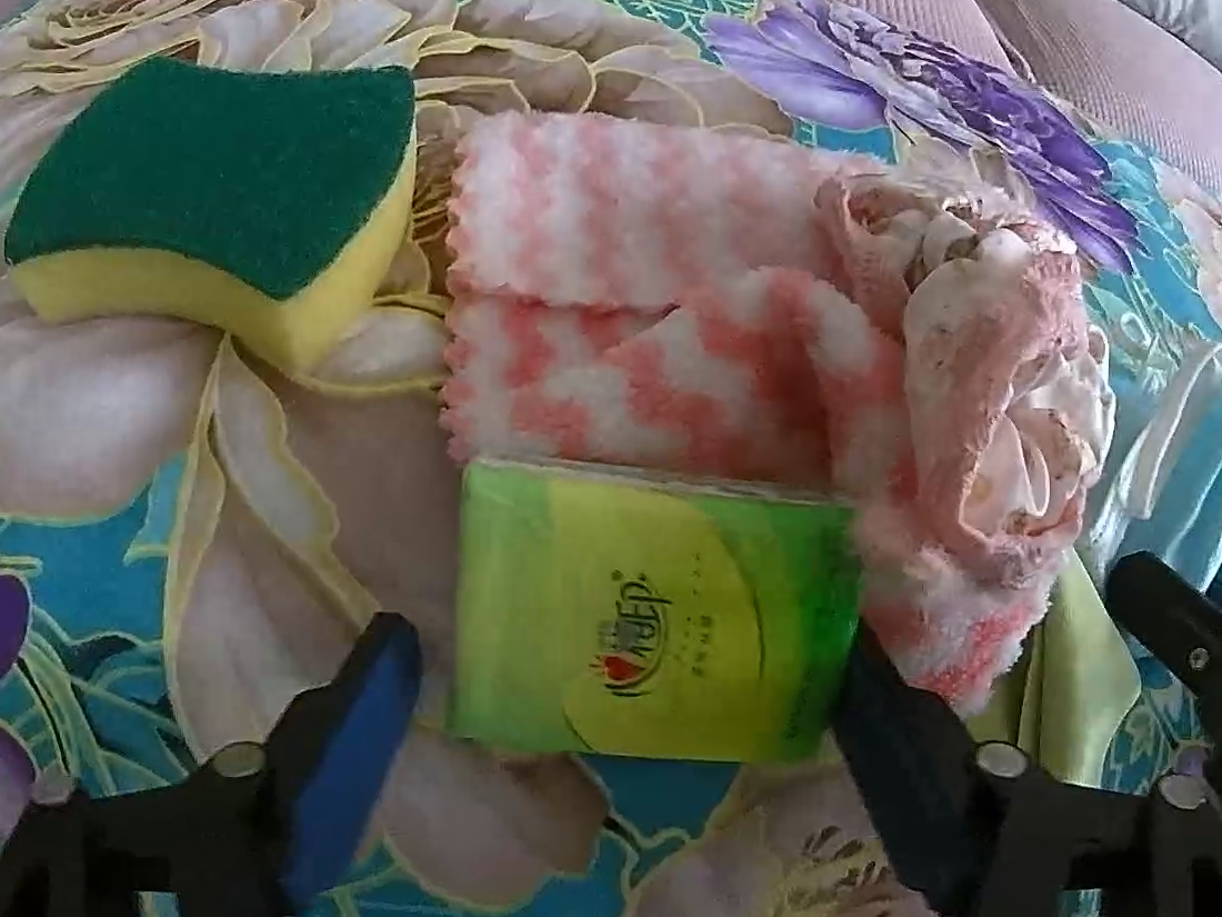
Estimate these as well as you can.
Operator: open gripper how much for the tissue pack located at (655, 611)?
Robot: 2.4 inches.
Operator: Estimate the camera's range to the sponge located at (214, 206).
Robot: 4.7 inches.
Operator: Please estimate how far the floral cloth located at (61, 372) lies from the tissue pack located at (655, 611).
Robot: 5.9 inches.
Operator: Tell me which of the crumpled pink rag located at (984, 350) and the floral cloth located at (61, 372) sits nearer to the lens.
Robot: The crumpled pink rag.
